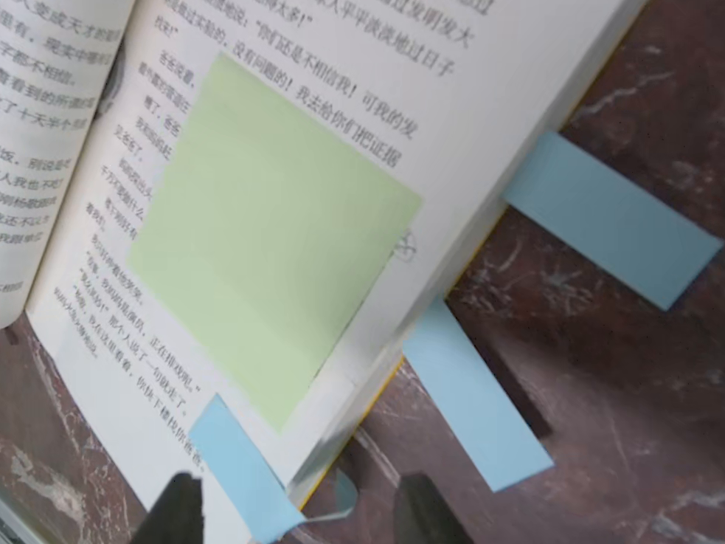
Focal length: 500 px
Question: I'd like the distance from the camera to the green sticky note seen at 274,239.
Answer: Close to 13.6 centimeters.

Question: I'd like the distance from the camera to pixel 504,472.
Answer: Close to 16.0 centimeters.

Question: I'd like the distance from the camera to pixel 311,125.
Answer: Close to 12.7 centimeters.

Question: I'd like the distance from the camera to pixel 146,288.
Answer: Close to 16.4 centimeters.

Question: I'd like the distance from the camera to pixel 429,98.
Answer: Close to 11.8 centimeters.

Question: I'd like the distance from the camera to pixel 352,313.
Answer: Close to 13.3 centimeters.

